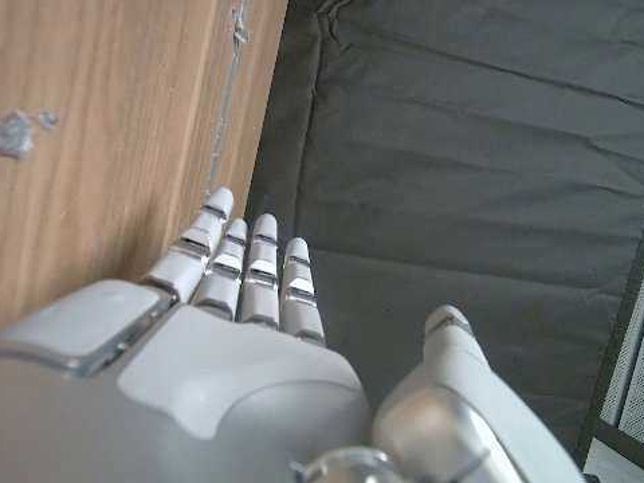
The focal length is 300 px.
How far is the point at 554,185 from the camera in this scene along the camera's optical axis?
64.8 centimetres

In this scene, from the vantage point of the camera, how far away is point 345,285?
0.60 m

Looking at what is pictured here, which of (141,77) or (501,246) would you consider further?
(501,246)

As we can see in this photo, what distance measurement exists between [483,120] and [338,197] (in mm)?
318

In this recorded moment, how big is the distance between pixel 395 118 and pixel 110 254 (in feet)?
1.81

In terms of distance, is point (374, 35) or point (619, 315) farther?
point (619, 315)

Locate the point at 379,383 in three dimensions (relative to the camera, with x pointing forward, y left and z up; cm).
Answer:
(61.8, -11.6, -27.1)

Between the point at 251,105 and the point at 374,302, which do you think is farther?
the point at 374,302

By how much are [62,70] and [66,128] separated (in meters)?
0.02

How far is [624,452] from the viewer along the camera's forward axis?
47.07 inches

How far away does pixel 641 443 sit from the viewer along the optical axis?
46.18 inches

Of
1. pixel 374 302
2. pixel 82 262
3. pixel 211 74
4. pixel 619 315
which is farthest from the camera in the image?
pixel 619 315

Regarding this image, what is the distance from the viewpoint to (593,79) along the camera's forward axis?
64.6 cm

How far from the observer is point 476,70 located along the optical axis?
0.61 meters

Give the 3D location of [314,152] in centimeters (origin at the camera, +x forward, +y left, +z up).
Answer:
(57.1, 1.6, 15.5)

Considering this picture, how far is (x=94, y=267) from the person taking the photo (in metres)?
0.14

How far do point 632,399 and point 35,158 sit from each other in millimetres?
1839

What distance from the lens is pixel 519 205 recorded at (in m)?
0.64

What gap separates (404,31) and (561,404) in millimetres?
800

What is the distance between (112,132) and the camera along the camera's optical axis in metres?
0.13

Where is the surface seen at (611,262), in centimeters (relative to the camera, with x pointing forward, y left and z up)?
(68.0, -61.2, -4.3)

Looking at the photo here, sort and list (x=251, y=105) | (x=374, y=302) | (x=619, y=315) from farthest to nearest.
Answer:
(x=619, y=315)
(x=374, y=302)
(x=251, y=105)

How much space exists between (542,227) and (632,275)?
0.23 meters
